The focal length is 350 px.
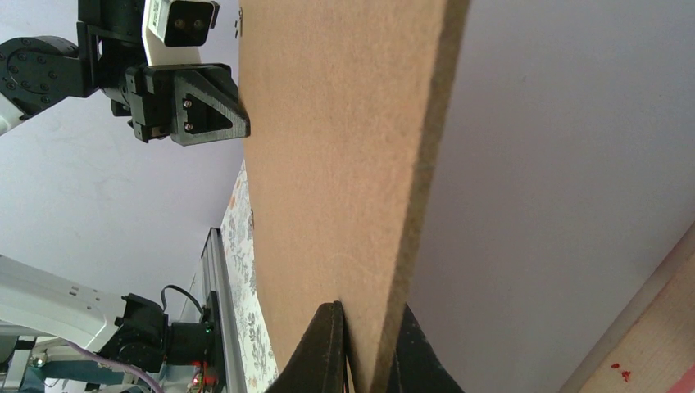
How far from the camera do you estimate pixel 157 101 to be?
30.1 cm

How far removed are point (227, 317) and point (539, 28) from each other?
1.729ft

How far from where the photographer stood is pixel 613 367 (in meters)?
0.124

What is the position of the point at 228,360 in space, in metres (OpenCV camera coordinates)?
(-0.163, 0.217, 0.472)

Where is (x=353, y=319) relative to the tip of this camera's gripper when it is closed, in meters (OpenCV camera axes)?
(-0.001, -0.007, -0.015)

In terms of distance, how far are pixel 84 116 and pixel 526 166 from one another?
28.91 inches

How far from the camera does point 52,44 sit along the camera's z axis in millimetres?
325

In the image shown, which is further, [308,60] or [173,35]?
[173,35]

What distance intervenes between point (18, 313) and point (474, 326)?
52.8 centimetres

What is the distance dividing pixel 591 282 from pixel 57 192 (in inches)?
32.78

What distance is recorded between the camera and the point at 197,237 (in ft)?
2.639

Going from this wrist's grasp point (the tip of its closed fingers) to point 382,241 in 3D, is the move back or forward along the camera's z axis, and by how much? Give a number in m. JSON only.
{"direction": "back", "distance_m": 0.030}

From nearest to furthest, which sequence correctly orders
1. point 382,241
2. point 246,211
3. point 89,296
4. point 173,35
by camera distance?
point 382,241 → point 173,35 → point 89,296 → point 246,211

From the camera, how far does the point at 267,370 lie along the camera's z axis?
0.375m

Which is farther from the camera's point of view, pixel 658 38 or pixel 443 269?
pixel 443 269

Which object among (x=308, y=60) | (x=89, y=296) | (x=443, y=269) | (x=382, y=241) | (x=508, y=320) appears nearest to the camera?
(x=382, y=241)

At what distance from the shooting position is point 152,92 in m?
0.285

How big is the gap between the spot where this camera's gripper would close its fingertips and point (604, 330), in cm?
9.9

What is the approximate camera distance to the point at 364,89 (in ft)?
0.236

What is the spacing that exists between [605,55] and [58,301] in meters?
0.588

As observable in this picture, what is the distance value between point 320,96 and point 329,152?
0.064ft

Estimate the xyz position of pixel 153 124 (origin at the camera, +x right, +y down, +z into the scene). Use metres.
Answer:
(-0.173, -0.067, 0.309)

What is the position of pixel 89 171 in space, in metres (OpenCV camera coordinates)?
(-0.495, -0.054, 0.664)

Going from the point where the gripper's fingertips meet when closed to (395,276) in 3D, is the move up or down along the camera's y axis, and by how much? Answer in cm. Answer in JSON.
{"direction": "up", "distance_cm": 2.0}

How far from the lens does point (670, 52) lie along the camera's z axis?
5.19 inches

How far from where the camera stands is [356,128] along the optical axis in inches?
3.06

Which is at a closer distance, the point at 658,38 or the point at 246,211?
the point at 658,38
